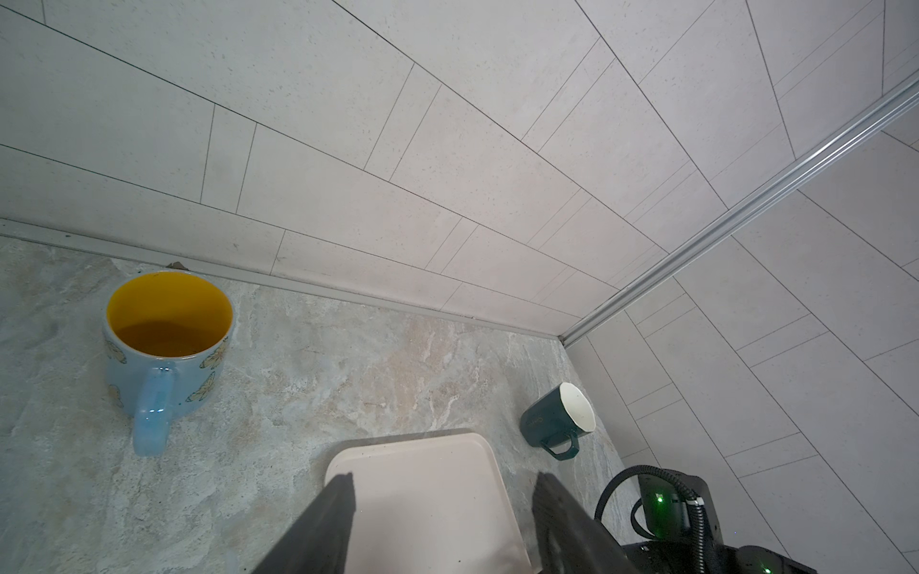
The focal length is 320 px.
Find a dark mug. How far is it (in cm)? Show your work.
Position in the image: (560, 419)
Edge pixels: (534, 446), (588, 401)
Apparent span = √((588 - 534)² + (446 - 401)²) = 70 px
Real span ≈ 12.1 cm
Distance = focal length × real span / apparent span = 320 × 12.1 / 70 = 55.3 cm
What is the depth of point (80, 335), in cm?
31.3
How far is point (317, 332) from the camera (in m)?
0.469
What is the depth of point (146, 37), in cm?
27.7
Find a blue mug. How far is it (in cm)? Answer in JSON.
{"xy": [167, 327], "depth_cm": 31.4}
